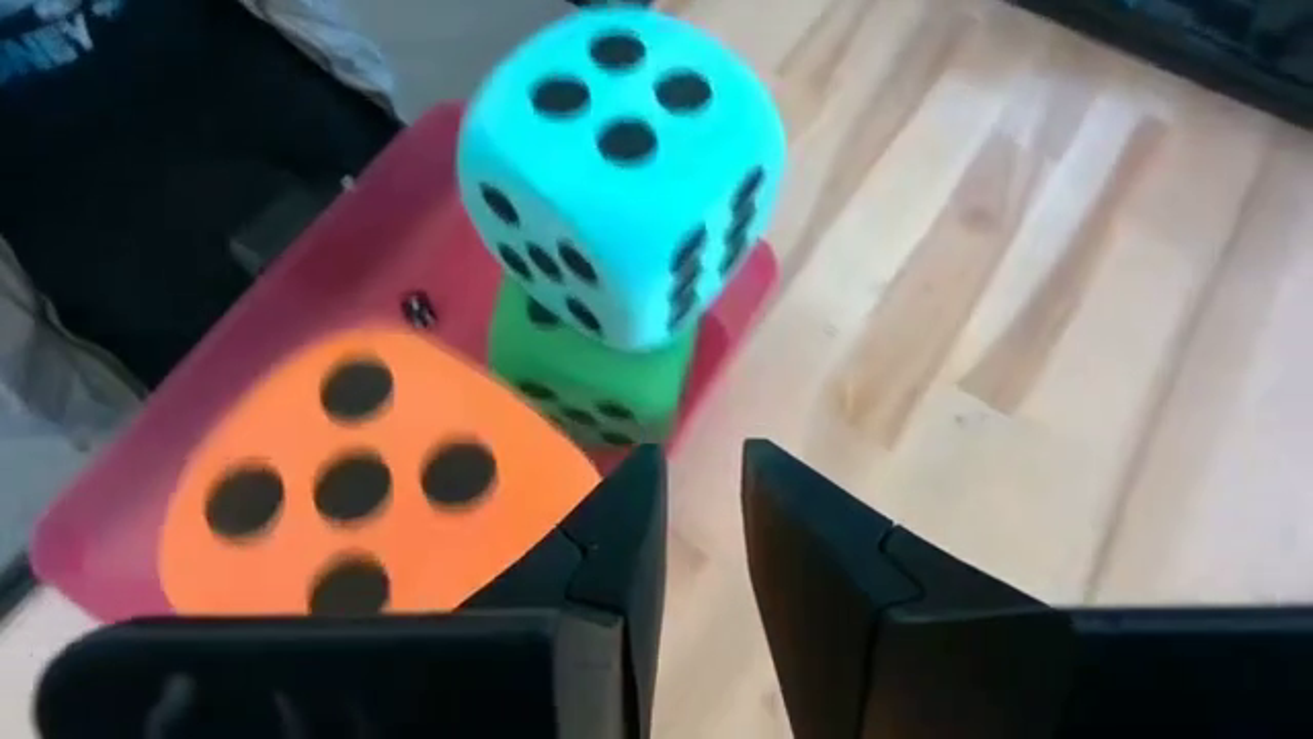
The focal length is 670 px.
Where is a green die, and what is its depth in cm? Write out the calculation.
Location: (600, 389)
Endpoints: (488, 346), (680, 398)
Size in pixels = √((680 − 488)² + (398 − 346)²) = 199 px
Real size ≈ 7.8 cm
Depth = focal length × real size / size in pixels = 670 × 7.8 / 199 = 26.3 cm
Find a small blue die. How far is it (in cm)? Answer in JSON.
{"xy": [622, 157], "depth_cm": 18.5}
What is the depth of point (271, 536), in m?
0.14
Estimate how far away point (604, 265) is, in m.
0.19
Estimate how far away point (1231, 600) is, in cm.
29.2
